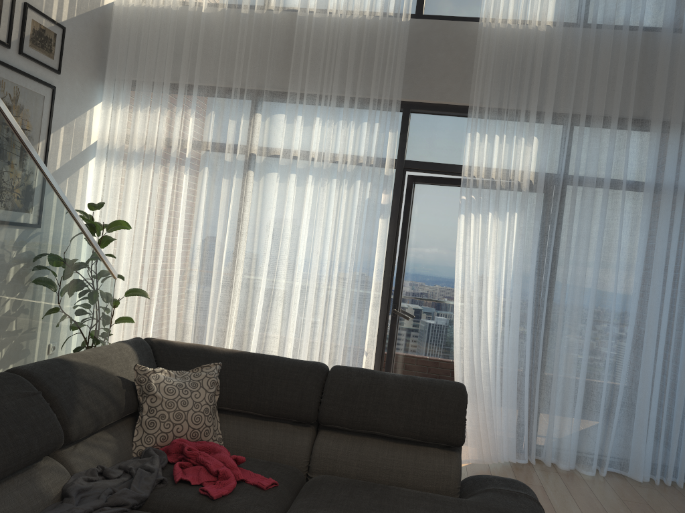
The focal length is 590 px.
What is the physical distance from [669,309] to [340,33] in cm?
302

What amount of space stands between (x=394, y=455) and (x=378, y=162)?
2292mm

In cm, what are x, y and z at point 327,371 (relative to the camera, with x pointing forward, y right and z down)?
(281, -7, 55)

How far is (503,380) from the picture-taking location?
13.2 feet

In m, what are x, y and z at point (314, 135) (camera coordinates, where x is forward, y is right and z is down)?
(4.48, -0.21, -0.92)

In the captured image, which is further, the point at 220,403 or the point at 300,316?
the point at 300,316

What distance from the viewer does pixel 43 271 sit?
2.45 metres

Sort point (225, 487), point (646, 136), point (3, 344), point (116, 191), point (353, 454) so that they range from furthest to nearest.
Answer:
point (116, 191) > point (646, 136) > point (353, 454) > point (3, 344) > point (225, 487)

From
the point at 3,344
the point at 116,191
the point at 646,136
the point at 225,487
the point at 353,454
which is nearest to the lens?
the point at 225,487

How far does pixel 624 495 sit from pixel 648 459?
0.42 m

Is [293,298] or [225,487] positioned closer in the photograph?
[225,487]

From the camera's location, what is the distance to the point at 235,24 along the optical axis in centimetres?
455

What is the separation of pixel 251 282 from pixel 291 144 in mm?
1067

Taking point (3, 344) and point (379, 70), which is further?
point (379, 70)

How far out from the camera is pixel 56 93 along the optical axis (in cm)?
416

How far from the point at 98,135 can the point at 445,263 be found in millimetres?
2891

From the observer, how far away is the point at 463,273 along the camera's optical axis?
410 centimetres

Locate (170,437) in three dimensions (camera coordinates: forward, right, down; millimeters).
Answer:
(2436, -705, 746)

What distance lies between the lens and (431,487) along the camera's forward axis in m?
2.46

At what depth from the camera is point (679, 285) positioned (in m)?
3.96

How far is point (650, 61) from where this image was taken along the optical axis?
13.5ft

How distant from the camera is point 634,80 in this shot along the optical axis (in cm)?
402

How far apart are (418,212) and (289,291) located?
1.21 m
